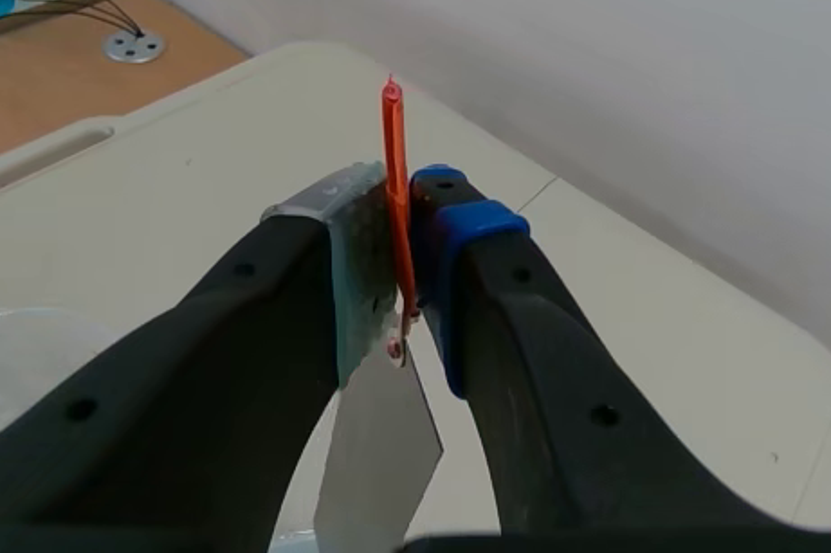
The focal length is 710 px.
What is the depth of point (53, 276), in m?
0.426
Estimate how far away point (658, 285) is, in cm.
50.9
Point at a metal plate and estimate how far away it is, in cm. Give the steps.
Pixel: (123, 44)
Edges: (103, 45), (164, 45)
Size in pixels = 164 − 103 = 61 px
Physical size ≈ 7.7 cm
Depth = focal length × physical size ÷ size in pixels = 710 × 7.7 ÷ 61 = 89.6 cm
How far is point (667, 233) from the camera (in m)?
0.709
